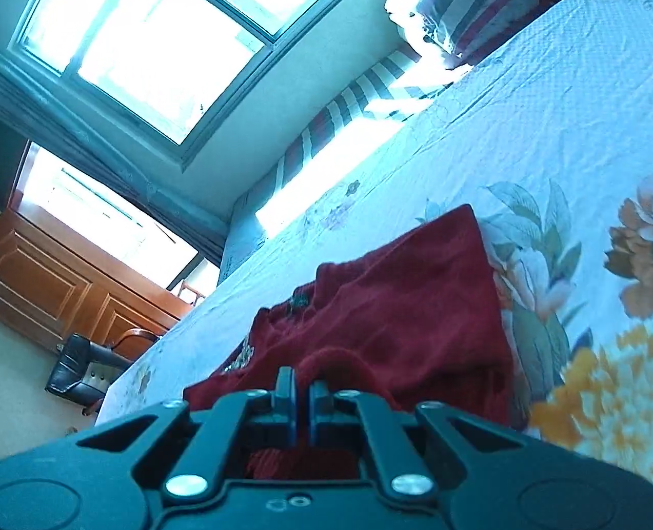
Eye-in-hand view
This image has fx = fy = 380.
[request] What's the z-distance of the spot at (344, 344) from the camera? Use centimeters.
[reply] 31.9 cm
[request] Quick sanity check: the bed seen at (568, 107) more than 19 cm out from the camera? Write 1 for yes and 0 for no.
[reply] 1
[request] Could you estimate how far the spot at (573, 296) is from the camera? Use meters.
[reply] 0.213 m
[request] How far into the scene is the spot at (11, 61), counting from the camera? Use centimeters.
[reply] 142.1 cm
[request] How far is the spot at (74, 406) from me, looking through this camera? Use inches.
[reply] 74.4 in
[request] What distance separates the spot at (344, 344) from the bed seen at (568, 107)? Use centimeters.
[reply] 31.5 cm
